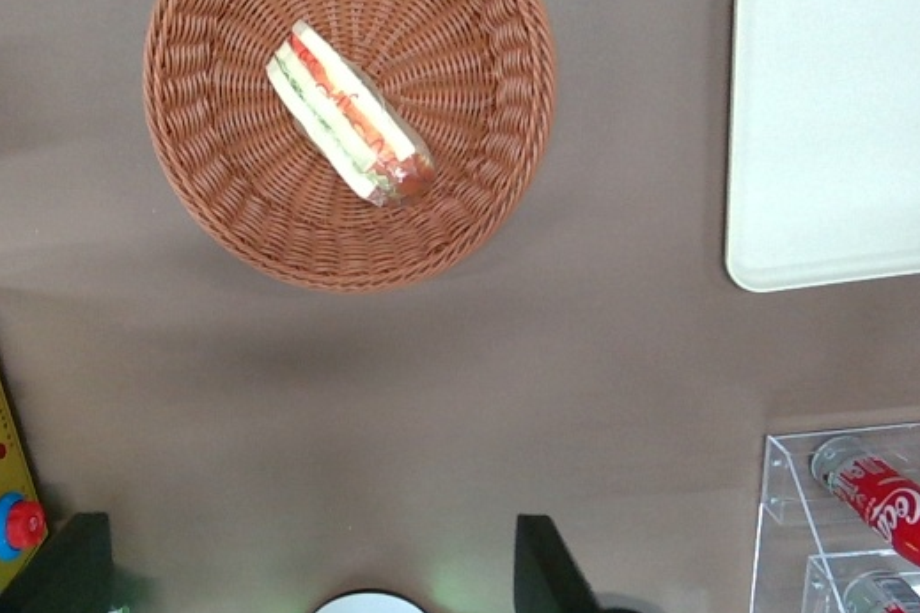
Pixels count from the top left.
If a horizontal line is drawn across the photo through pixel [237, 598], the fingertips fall above it.
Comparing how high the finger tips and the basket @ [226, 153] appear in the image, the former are lower.
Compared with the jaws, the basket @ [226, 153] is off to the left.
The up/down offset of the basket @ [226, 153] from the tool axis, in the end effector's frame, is 11 cm up.
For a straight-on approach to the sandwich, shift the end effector 0 cm to the right and 13 cm up.
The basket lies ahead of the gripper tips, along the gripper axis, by 41 cm.
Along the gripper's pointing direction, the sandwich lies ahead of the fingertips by 31 cm.
